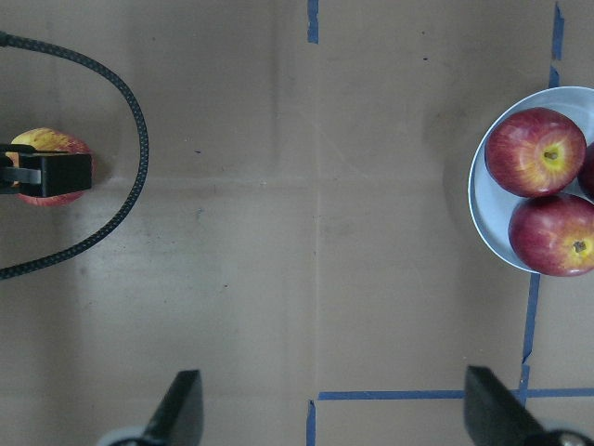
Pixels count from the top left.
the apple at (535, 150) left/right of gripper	right
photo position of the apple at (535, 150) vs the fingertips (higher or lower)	higher
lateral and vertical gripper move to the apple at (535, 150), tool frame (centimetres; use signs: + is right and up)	(18.5, 9.8)
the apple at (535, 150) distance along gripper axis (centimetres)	21.5
